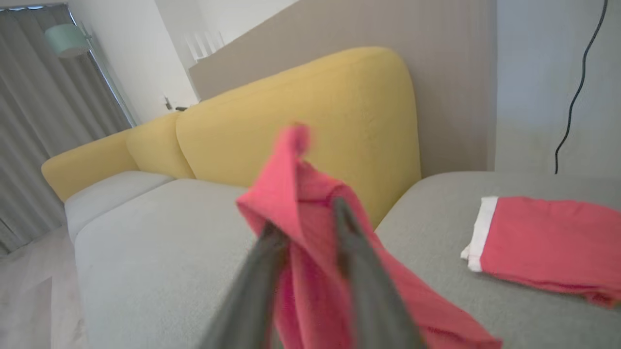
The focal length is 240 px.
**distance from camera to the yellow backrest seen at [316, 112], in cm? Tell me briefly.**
About 58.4 centimetres.

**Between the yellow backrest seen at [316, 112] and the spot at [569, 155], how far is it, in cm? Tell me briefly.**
Roughly 85.0 centimetres.

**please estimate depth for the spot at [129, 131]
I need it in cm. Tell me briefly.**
Somewhere near 206.3 centimetres.

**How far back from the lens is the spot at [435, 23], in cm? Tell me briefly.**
Maybe 59.5 centimetres.

